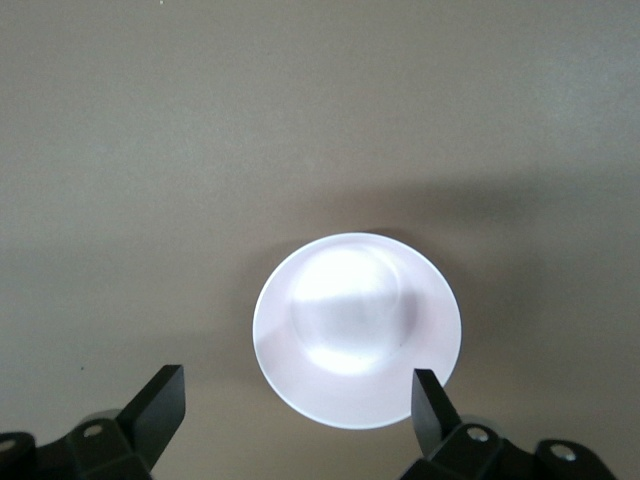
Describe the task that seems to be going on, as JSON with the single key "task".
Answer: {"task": "moving the gripper towards a bowl, perhaps to pick it up"}
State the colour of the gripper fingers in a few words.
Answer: Black
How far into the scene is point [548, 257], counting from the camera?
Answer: Somewhere near 25.4 centimetres.
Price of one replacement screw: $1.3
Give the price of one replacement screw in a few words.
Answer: $1.3
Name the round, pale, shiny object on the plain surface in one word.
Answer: Bowl
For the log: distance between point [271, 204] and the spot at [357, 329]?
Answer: About 10.3 centimetres apart.
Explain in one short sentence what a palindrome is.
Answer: A palindrome is a word or phrase that reads the same forwards and backwards.
